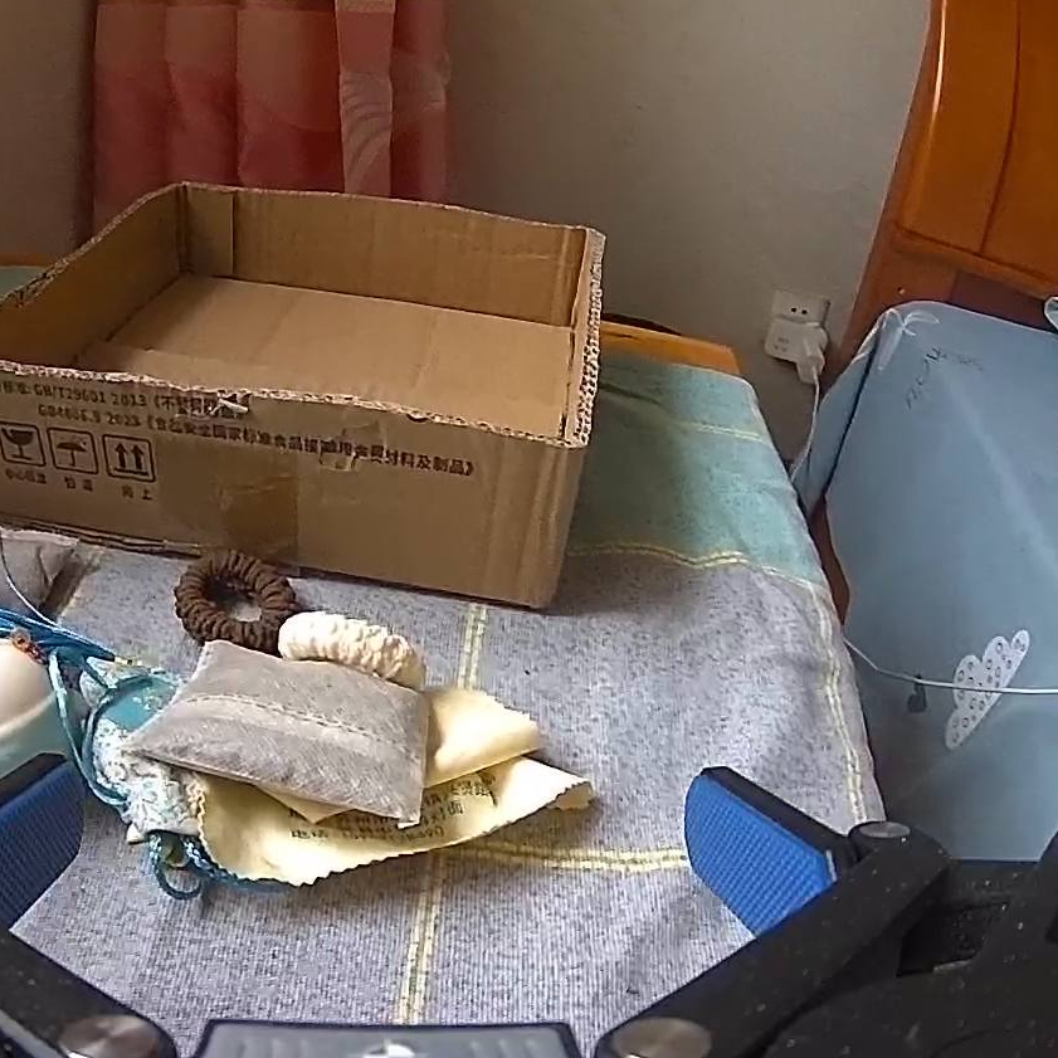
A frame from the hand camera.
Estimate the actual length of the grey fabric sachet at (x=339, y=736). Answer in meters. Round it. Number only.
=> 0.08
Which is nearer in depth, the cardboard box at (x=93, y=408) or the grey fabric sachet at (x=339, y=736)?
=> grey fabric sachet
